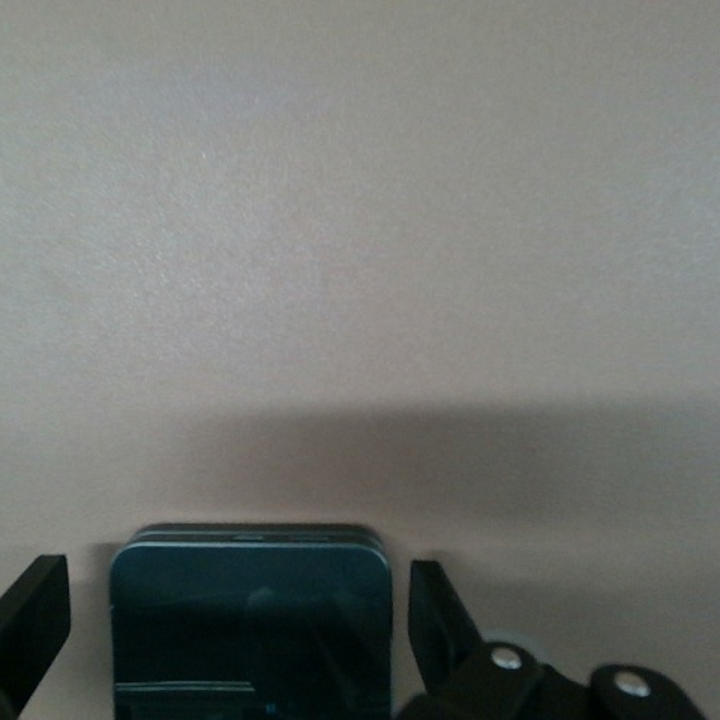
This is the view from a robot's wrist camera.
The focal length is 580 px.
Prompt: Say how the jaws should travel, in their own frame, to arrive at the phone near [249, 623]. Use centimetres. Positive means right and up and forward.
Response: [0.2, -0.3, -2.0]

